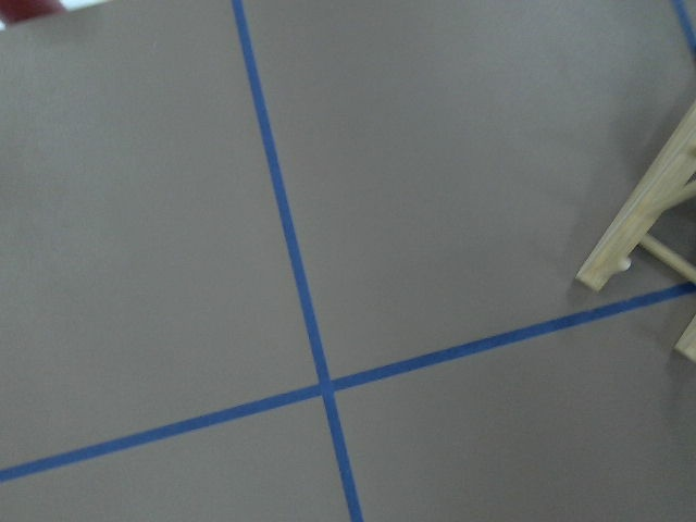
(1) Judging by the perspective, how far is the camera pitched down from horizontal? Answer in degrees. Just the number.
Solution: 81
